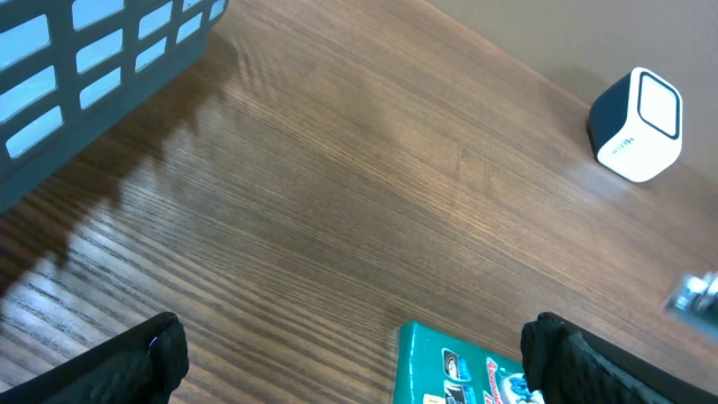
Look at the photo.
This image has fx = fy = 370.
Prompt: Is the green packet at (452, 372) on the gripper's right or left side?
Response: To grasp the green packet at (452, 372), the jaws have to slide right.

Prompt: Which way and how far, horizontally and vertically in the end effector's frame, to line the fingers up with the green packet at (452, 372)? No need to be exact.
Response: In the gripper's frame, pointing the fingers straight at the green packet at (452, 372) calls for a shift of 2 inches right and 4 inches down.

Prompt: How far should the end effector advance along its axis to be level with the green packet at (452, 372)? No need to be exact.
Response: Measured along the approach axis, the fingertips are short of the green packet at (452, 372) by 3 inches.

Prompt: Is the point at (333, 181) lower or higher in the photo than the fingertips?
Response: The point at (333, 181) is higher in the photo.

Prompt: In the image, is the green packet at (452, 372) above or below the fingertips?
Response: The green packet at (452, 372) appears below the fingertips in the image.

